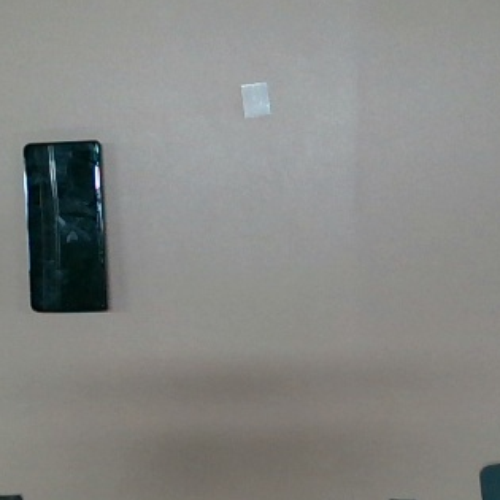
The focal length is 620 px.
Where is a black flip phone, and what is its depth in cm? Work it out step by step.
Position in the image: (62, 170)
Opposite edges: (62, 142), (69, 311)
Span in the image = sqrt((69 - 62)**2 + (311 - 142)**2) = 169 px
Actual span ~ 15.7 cm
Depth = focal length * actual span / span in the image = 620 * 15.7 / 169 = 57.6 cm
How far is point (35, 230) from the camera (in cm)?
57.0
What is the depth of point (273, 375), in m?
0.584
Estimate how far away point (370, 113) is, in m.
0.561
